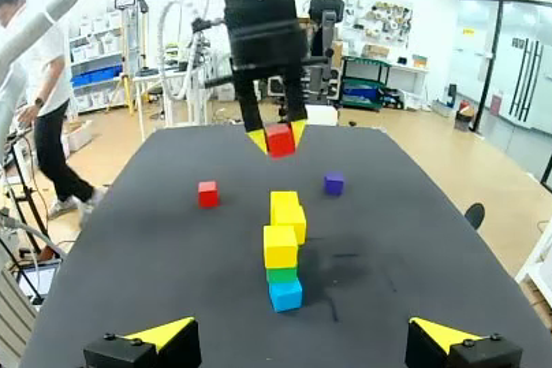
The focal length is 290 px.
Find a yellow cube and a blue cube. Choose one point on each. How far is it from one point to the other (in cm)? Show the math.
Yellow cube: at (279, 238), depth ≈ 27.0 cm
Blue cube: at (284, 293), depth ≈ 29.2 cm
Difference across the image ≈ 5.8 cm
Depth difference = 29.2 - 27.0 = 2.2 cm
Straight-line distance = sqrt(difference across the image^2 + depth difference^2) = sqrt(5.8^2 + 2.2^2) = 6.2 cm
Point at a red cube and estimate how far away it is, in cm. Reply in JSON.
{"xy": [209, 196], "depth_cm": 44.0}
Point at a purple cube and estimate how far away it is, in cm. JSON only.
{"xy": [334, 182], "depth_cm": 49.6}
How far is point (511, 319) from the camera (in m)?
0.311
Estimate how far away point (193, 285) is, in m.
0.320
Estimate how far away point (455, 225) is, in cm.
47.6
